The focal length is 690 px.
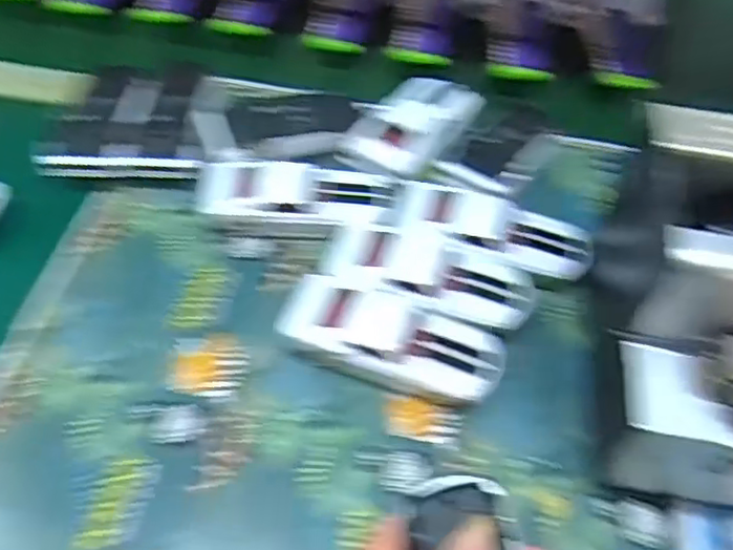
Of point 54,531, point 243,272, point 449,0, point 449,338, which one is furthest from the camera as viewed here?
point 449,0

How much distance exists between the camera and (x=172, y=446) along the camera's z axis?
41.0cm

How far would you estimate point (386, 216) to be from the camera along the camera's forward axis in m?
0.489

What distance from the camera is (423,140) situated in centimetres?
53.3

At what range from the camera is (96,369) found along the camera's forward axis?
0.433m

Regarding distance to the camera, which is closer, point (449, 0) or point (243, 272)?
point (243, 272)

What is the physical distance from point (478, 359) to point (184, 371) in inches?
7.39

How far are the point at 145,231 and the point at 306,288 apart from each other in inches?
5.43

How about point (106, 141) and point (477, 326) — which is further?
point (106, 141)

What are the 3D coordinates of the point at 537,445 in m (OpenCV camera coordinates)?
(0.105, 0.104, 0.420)

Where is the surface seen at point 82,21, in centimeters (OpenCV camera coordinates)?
(-26.0, -23.2, 62.9)

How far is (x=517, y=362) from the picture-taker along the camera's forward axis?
0.457 meters

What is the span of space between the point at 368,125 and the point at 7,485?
1.151 ft

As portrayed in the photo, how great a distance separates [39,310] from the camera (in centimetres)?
46.3

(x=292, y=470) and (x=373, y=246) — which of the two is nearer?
(x=292, y=470)

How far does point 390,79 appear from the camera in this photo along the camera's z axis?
2.028 feet

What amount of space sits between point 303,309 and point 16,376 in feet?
0.615

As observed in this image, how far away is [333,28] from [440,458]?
16.39 inches

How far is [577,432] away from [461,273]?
0.408 ft

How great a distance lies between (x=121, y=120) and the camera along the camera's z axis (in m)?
0.523

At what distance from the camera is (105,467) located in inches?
15.70

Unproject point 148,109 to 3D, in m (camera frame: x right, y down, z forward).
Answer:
(-0.170, -0.129, 0.536)

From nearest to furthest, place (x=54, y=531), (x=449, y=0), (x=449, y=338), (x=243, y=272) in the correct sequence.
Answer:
(x=54, y=531) → (x=449, y=338) → (x=243, y=272) → (x=449, y=0)
